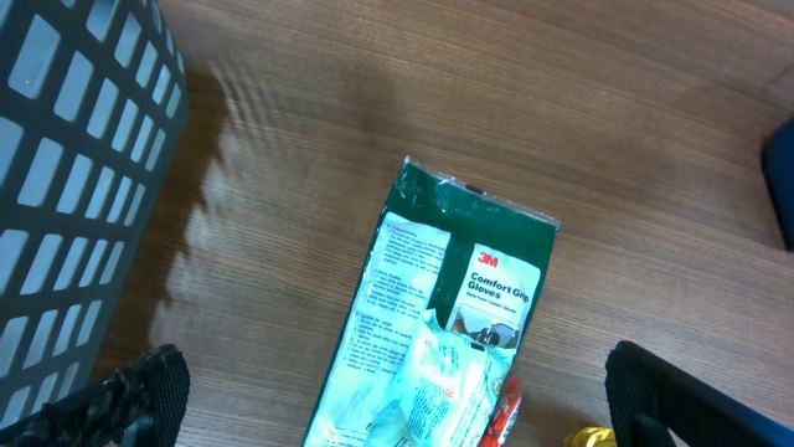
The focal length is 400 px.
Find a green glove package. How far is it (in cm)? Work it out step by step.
Pixel: (462, 243)
Opposite edges: (354, 300), (514, 355)
Size in pixels = sqrt((514 - 354)^2 + (355 - 300)^2) = 169 px
Physical size: about 12.4 cm
Depth = focal length * physical size / size in pixels = 400 * 12.4 / 169 = 29.3 cm
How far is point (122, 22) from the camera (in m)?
0.180
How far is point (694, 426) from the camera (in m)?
0.066
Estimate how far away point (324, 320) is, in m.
0.299
